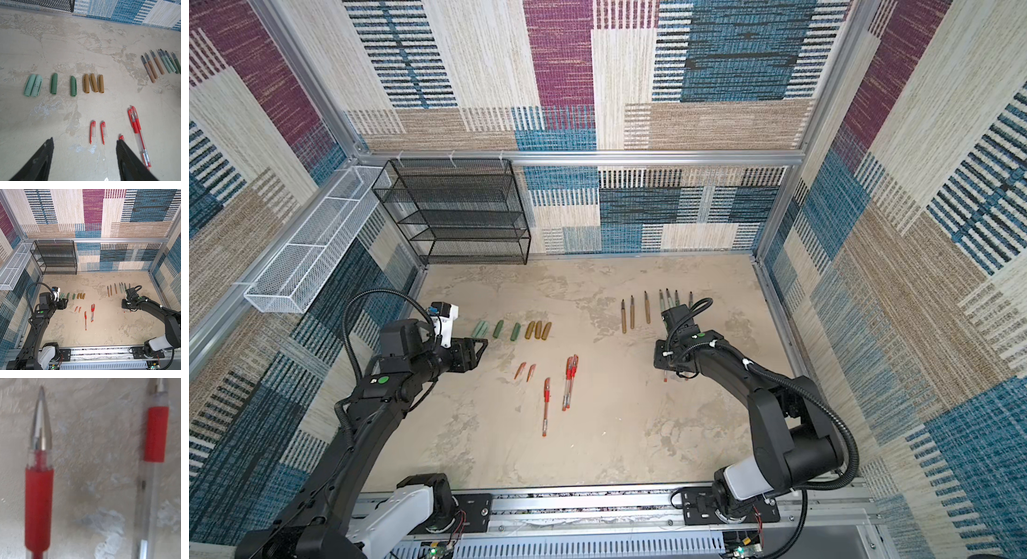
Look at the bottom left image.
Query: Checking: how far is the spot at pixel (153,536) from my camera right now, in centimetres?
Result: That's 14.0 centimetres.
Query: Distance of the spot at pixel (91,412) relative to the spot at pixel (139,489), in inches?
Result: My estimate is 2.1 inches.
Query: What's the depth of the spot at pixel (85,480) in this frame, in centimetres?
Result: Approximately 13.4 centimetres.
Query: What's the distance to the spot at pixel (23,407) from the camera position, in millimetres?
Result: Looks like 125 millimetres.
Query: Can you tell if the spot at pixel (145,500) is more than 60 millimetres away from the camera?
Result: yes
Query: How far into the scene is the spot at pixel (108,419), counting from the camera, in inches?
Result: The depth is 5.2 inches.
